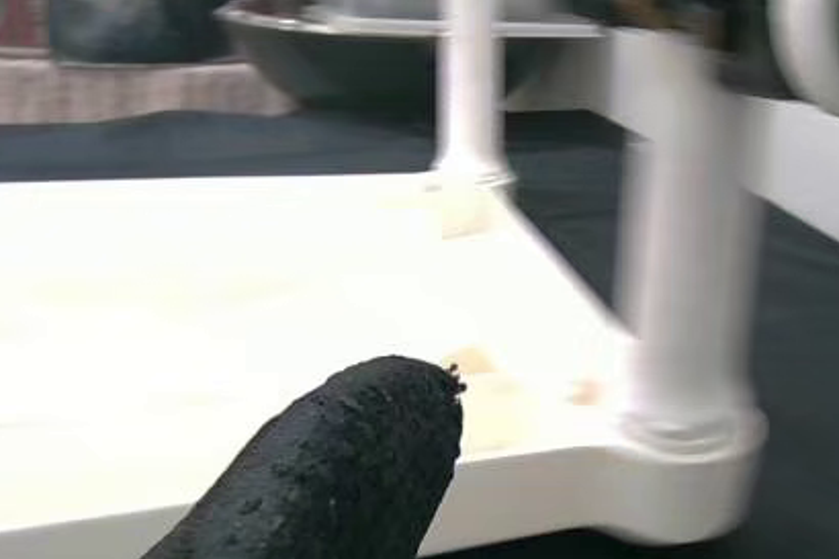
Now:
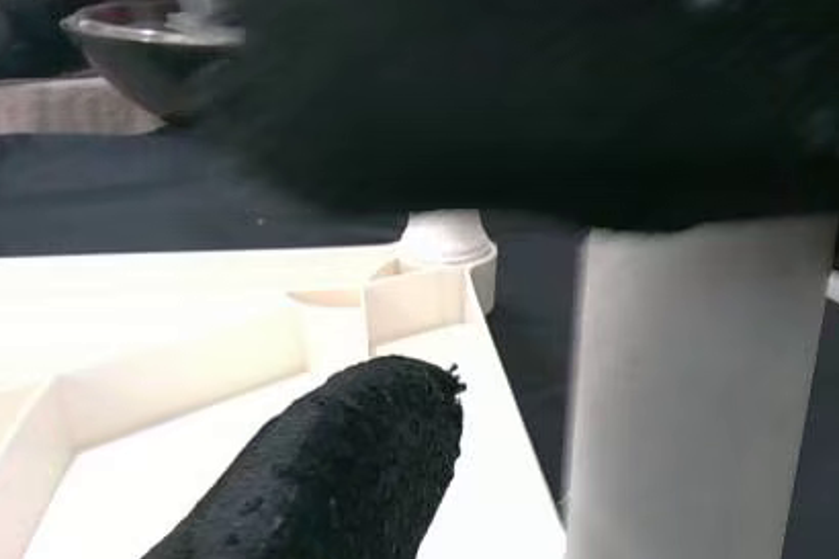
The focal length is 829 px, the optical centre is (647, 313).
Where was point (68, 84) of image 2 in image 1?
[213, 70]
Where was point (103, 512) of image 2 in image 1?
hidden
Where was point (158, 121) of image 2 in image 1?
[292, 104]
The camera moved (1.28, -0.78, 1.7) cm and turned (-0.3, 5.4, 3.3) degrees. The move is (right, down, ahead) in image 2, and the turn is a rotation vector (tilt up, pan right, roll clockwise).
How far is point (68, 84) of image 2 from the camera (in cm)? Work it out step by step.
Same point in image 1: (213, 70)
Lens distortion: too large to triangulate
Depth: about 80.2 cm
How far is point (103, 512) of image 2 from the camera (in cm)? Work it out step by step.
Same point in image 1: hidden, so can't triangulate
Depth: about 25.8 cm
